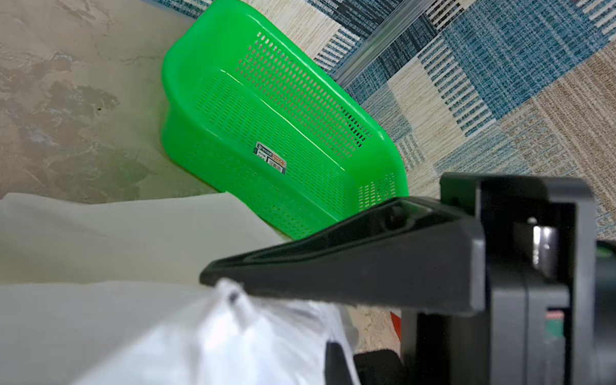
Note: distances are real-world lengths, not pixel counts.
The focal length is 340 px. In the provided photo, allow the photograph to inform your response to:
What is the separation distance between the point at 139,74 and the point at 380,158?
15.05 inches

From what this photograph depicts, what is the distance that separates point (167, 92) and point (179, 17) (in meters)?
0.29

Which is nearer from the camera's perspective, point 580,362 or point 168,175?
point 580,362

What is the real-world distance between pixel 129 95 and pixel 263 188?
7.37 inches

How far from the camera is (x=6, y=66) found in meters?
0.33

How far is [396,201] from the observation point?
12.5 cm

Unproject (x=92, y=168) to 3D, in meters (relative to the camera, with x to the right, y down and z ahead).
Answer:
(-0.200, -0.022, 0.334)

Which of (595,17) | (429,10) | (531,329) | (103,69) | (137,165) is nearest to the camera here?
(531,329)

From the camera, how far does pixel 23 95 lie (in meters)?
0.32

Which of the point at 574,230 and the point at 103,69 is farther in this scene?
the point at 103,69

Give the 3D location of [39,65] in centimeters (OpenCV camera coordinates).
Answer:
(-26.3, -11.8, 34.6)

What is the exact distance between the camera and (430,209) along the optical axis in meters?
0.10

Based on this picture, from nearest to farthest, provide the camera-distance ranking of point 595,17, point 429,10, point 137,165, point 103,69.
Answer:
point 137,165
point 103,69
point 595,17
point 429,10

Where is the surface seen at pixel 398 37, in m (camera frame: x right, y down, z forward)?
(0.207, -0.330, 0.745)

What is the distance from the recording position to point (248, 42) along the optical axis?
0.50 meters

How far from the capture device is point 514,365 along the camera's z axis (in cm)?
7.8

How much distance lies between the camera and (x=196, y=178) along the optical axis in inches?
16.00

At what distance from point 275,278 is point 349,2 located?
0.70 metres

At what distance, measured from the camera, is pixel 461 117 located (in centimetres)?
65.4

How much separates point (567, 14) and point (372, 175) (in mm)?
407

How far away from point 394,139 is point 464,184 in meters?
0.68

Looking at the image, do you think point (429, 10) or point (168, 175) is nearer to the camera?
point (168, 175)

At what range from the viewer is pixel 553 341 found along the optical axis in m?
0.08
